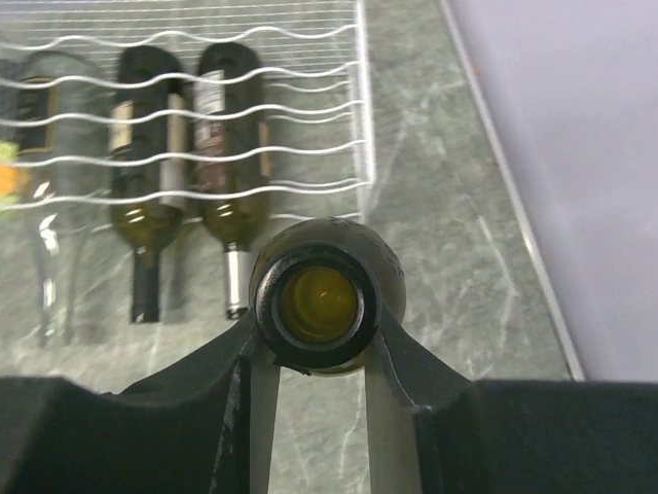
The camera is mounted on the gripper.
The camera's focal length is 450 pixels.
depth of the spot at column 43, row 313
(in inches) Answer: Roughly 19.4in.
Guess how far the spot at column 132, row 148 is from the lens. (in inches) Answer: Roughly 17.8in.
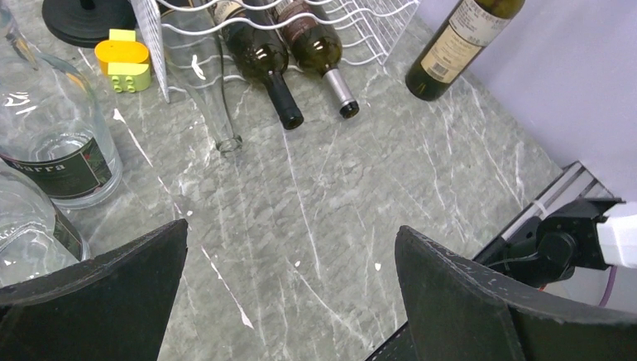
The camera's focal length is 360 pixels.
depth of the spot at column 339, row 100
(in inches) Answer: Roughly 20.1in.
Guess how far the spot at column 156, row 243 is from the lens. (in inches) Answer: Roughly 4.5in.
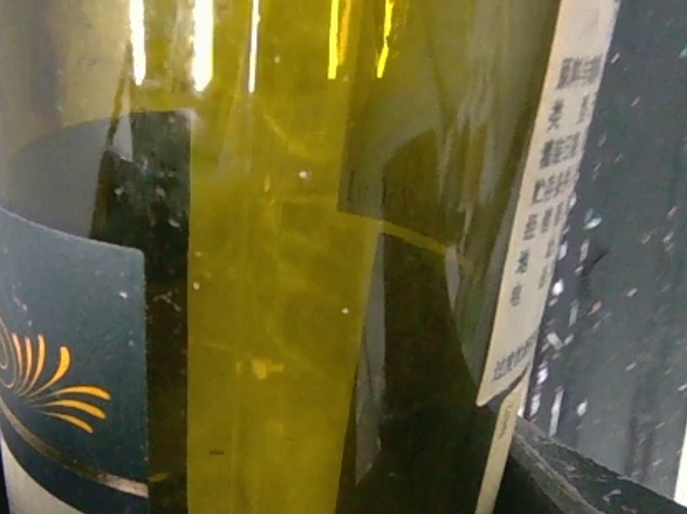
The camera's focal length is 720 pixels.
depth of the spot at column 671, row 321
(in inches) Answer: Roughly 12.0in.
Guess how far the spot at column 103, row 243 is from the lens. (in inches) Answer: Roughly 2.5in.
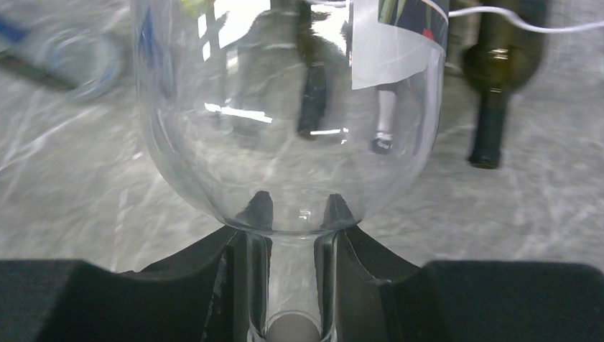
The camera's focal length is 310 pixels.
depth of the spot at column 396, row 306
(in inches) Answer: Roughly 1.8in.
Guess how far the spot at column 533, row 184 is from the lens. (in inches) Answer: Roughly 13.4in.
